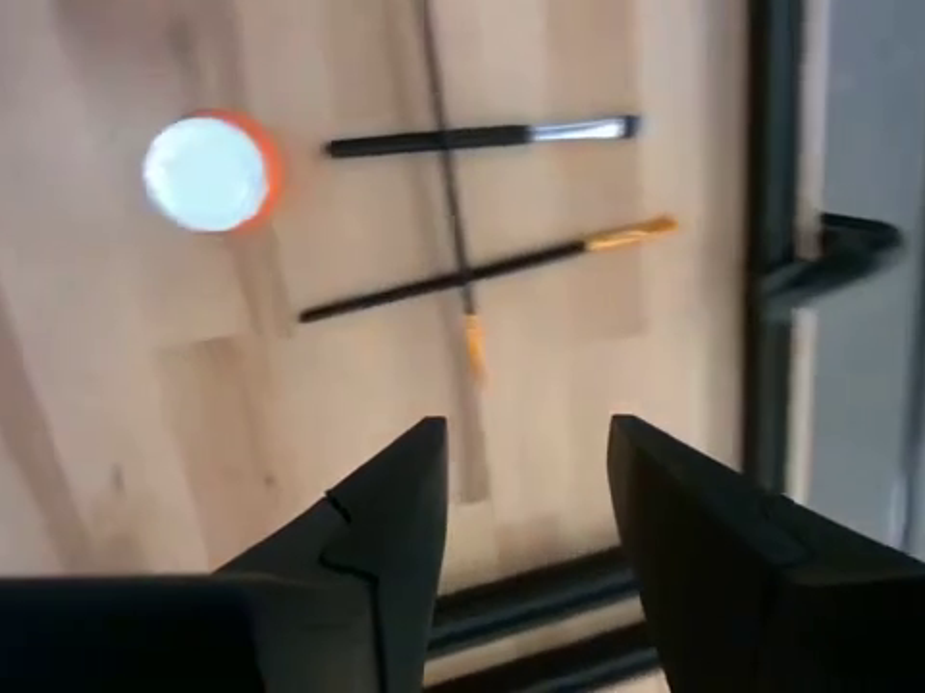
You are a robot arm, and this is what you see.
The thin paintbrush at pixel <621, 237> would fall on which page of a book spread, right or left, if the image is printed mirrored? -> left
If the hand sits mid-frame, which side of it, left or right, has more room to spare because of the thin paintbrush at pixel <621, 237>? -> left
